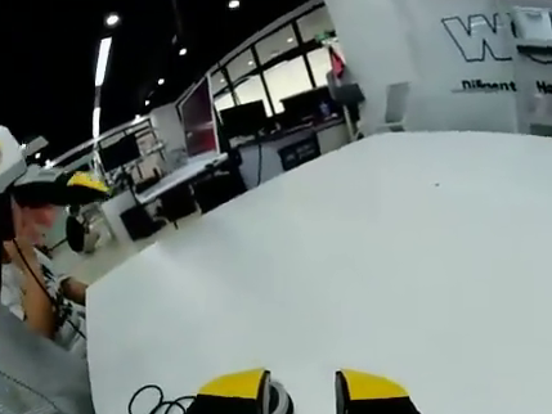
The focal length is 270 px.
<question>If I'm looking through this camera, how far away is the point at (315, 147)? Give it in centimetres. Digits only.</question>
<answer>237.5</answer>
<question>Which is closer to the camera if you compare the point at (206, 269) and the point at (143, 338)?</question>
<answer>point at (143, 338)</answer>
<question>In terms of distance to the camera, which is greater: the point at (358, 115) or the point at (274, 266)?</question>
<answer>point at (358, 115)</answer>
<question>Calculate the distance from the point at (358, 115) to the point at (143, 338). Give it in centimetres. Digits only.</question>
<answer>264.8</answer>
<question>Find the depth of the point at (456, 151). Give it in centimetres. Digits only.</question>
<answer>61.0</answer>
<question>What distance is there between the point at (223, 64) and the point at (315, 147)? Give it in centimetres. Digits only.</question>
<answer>324.7</answer>
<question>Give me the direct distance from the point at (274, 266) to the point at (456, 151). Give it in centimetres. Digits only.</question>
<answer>60.1</answer>
